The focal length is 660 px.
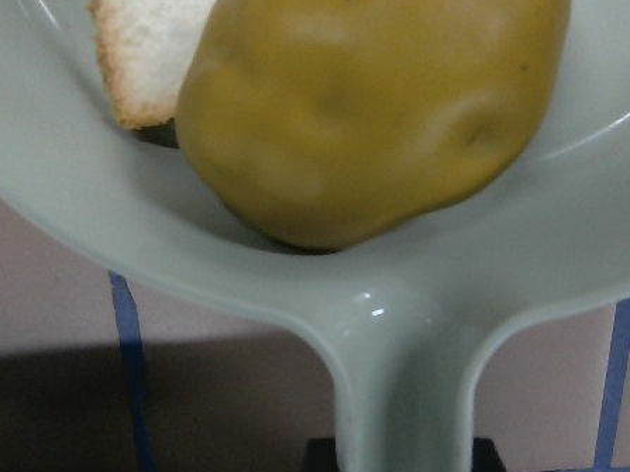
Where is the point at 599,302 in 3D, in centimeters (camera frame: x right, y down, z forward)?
(6.1, 1.4, 13.7)

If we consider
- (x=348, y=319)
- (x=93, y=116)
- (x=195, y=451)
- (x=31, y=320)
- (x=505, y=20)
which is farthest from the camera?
(x=195, y=451)

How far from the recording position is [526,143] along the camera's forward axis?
0.450ft

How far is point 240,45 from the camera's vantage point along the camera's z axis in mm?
129

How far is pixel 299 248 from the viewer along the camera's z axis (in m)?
0.155

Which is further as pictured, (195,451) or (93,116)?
(195,451)

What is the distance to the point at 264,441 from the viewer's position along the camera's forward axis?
0.332 metres

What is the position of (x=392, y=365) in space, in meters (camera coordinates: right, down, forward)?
(0.017, 0.029, 0.144)

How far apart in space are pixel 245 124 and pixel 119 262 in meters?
0.038

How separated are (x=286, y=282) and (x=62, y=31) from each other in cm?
8.9

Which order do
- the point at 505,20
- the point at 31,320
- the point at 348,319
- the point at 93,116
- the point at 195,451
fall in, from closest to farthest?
the point at 505,20
the point at 348,319
the point at 93,116
the point at 31,320
the point at 195,451

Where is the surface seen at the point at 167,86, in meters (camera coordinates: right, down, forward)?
(-0.036, -0.037, 0.164)

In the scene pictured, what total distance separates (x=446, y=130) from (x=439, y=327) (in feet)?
0.152

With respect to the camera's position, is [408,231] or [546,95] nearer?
[546,95]

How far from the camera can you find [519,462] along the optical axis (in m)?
0.337

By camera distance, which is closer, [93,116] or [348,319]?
[348,319]

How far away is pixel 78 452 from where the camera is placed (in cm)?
33.4

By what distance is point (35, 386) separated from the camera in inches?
12.65

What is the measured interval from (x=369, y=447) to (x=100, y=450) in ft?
0.782

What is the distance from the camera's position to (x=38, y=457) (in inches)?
13.16

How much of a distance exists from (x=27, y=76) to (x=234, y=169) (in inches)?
2.41

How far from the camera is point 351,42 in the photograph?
12.0 centimetres

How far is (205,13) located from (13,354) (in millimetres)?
221
